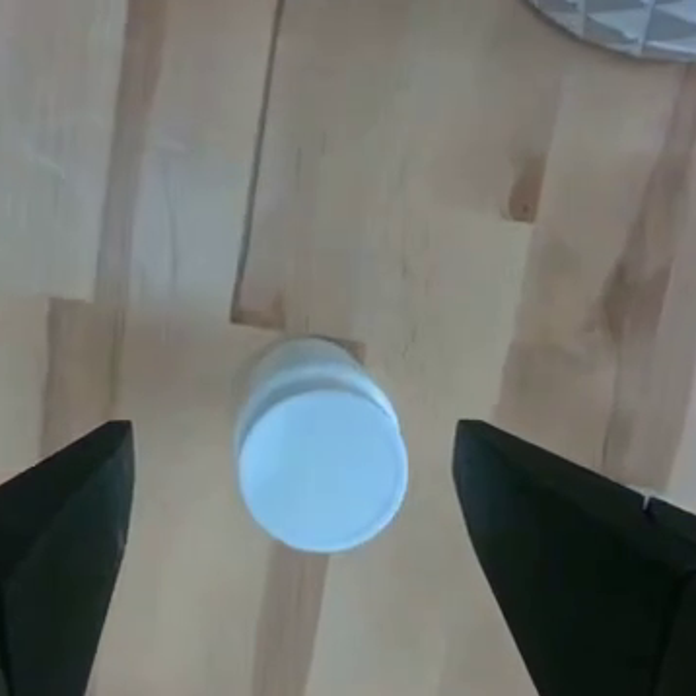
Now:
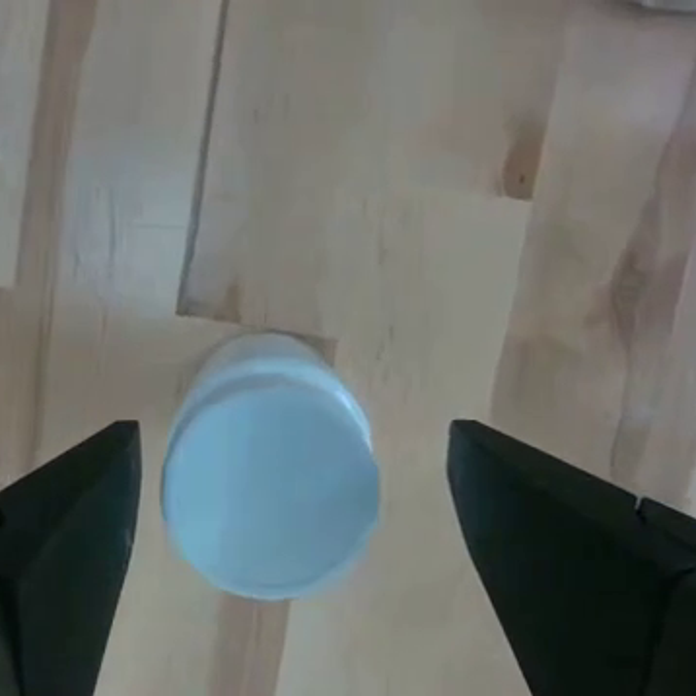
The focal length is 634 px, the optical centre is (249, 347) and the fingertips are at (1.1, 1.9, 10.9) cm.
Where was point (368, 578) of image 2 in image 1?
[397, 546]
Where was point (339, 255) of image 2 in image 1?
[368, 271]
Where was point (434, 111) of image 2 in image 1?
[450, 147]
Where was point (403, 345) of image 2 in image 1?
[423, 347]
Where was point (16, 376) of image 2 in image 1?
[94, 377]
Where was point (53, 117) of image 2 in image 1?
[125, 156]
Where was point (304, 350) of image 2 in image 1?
[340, 353]
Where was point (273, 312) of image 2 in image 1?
[312, 319]
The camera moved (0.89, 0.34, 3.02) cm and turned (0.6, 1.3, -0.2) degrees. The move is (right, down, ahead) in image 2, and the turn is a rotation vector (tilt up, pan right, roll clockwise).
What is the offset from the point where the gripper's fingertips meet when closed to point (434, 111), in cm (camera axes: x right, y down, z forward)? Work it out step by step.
Same point in image 1: (450, 147)
Lens distortion: small
With the camera's turn undone = (450, 147) rotated by (-0.6, -1.3, 0.2) degrees = (434, 156)
Shift in y = 156 - 111 = 45 px
Pixels from centre = 156 - 347 = -191 px
Depth = (focal length * move down - pixels from centre * move ahead) / shift = (634 * 0.34 - (-191) * 3.02) / 45 = (215.56 - (-576.82)) / 45 = 792.38 / 45 = 17.6 cm
Right of the camera = (x - centre x) * depth / focal length = (434 - 249) * 17.6 / 634 = 5.1 cm
Down from the camera = (y - centre y) * depth / focal length = (111 - 347) * 17.6 / 634 = -6.6 cm
Offset = (right, down, depth) - fingertips = (5.1, -6.6, 17.6) - (1.1, 1.9, 10.9) = (4.0, -8.5, 6.7) cm
Between the fingers? no
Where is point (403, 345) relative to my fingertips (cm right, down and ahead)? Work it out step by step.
Same point in image 1: (423, 347)
Lens distortion: small, but the parallax is too slight for a reliable depth
Depth by eye: about 17.0 cm
Right of the camera = (x - centre x) * depth / focal length = (403 - 249) * 17.0 / 634 = 4.1 cm
Down from the camera = (y - centre y) * depth / focal length = (345 - 347) * 17.0 / 634 = -0.1 cm
Offset = (right, down, depth) - fingertips = (4.1, -0.1, 17.0) - (1.1, 1.9, 10.9) = (3.0, -2.0, 6.1) cm
Between the fingers? no
